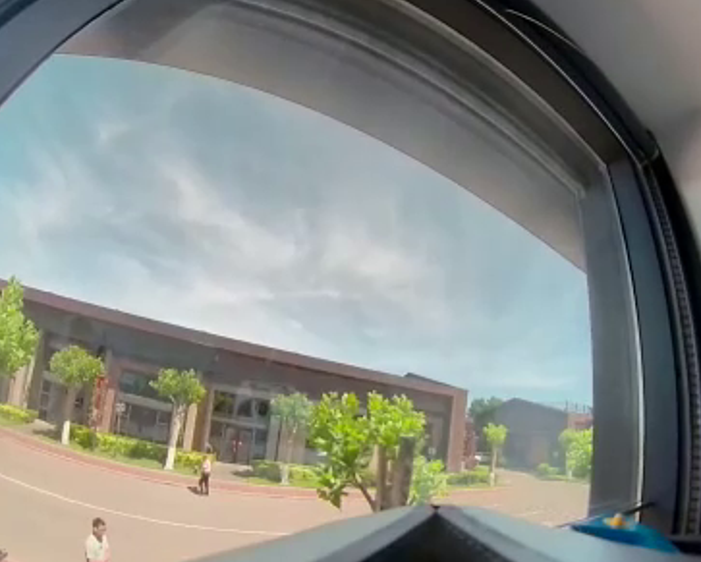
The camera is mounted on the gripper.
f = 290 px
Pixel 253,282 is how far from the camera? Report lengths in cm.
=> Approx. 31.7 centimeters
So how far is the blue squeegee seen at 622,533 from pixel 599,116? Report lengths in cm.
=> Approx. 60.7 centimeters
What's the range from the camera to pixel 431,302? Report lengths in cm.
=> Approx. 35.8 centimeters
